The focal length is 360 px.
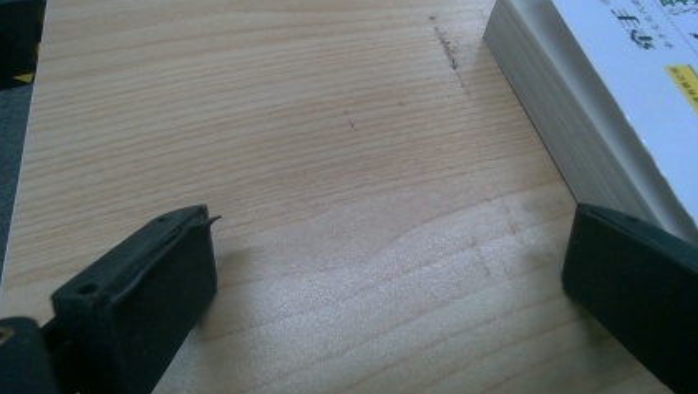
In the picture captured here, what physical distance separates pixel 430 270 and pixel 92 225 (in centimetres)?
9.9

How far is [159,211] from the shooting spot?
10.8cm

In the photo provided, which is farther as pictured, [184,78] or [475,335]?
[184,78]

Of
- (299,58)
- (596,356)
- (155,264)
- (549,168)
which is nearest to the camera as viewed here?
(155,264)

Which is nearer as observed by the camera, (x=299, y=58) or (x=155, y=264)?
(x=155, y=264)

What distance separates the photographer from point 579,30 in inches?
3.93

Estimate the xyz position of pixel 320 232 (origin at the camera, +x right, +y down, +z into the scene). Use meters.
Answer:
(-0.008, 0.010, 0.104)

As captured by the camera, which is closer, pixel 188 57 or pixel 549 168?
pixel 549 168

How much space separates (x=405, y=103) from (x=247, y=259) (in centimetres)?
7.3

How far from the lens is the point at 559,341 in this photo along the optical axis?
9.0 centimetres

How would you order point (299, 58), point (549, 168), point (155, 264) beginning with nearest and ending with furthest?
point (155, 264) → point (549, 168) → point (299, 58)

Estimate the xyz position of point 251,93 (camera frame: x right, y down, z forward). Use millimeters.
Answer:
(-34, -36, 127)

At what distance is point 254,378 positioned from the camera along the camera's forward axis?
0.09 m

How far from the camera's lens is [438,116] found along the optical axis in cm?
12.1

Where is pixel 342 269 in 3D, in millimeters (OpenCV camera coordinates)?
(-2, 20, 99)

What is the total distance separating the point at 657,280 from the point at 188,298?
0.291 feet

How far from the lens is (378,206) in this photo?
0.351ft

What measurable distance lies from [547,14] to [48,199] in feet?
0.53

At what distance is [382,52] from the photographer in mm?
135

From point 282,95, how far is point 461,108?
0.204ft

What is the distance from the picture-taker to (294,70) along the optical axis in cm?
13.1

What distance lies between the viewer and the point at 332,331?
9.2 centimetres

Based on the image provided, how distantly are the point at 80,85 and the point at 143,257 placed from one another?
0.10m
